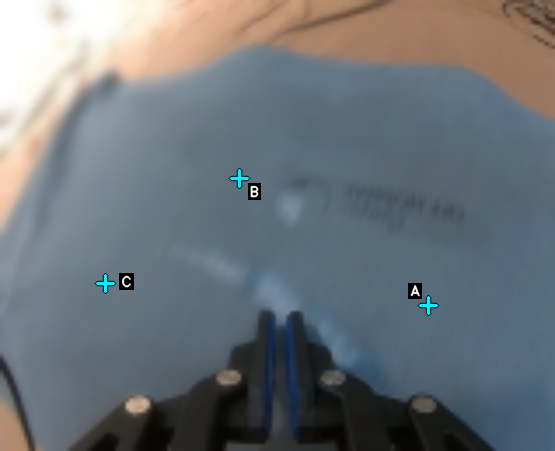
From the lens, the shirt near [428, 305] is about 0.12 m away.
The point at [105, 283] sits 0.16 m from the camera.
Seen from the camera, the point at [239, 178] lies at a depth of 0.17 m.
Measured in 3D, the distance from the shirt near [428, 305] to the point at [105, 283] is 0.17 m.
